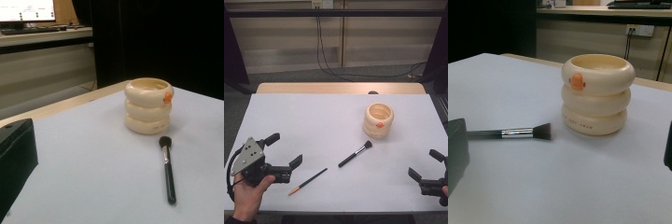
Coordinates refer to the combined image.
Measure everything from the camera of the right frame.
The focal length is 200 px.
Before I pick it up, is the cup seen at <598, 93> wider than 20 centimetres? no
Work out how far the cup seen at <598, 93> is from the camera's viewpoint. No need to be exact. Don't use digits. twenty-six centimetres
